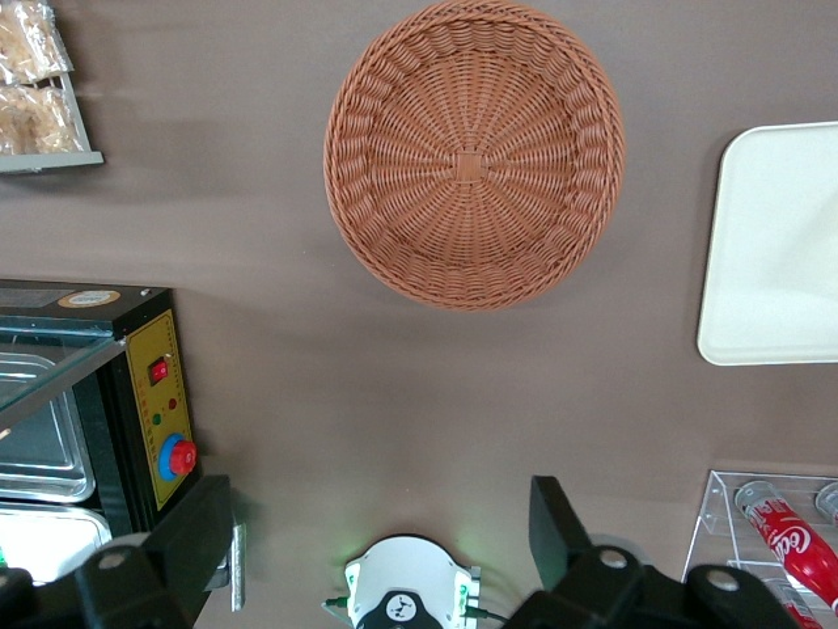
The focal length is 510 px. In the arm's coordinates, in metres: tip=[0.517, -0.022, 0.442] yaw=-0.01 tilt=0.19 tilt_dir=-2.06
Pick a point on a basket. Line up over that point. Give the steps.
Basket: at (473, 157)
Where the gripper would land: (443, 241)
Error right in the image ≈ 0.031 m
Error up in the image ≈ 0.088 m
Image right, in the arm's axes = (cos(yaw), sin(yaw)) = (cos(-0.01), sin(-0.01)) = (1.000, -0.010)
Image up, in the arm's axes = (-sin(yaw), cos(yaw)) = (0.010, 1.000)
Move = error right * image right + error up * image up = 0.031 * (1.000, -0.010) + 0.088 * (0.010, 1.000) = (0.032, 0.088) m
New position = tip + move = (0.517, -0.022) + (0.032, 0.088) = (0.549, 0.066) m
Length of the move = sqrt(0.032^2 + 0.088^2) = 0.094 m
Lined up before the move (within 0.02 m)? 0.094 >= 0.02, so no
